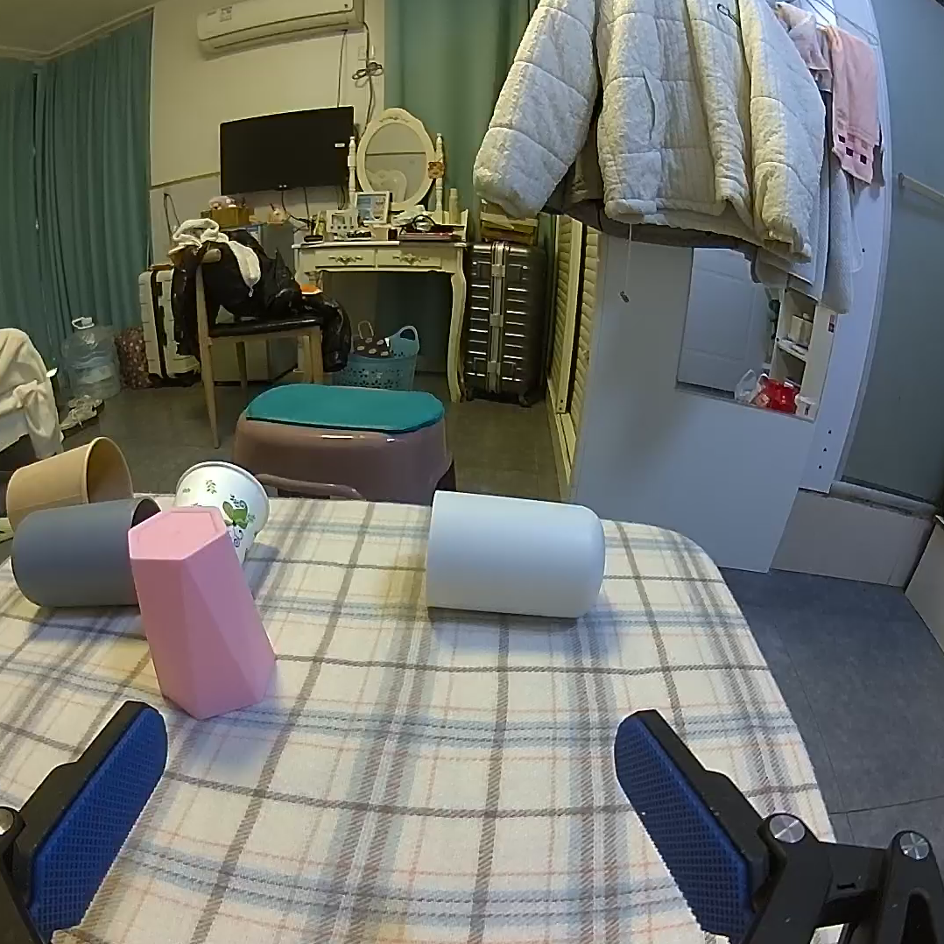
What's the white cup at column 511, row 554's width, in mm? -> Roughly 69mm.
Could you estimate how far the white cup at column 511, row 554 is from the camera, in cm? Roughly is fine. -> Roughly 30cm.
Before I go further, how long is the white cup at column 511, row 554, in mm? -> Roughly 103mm.
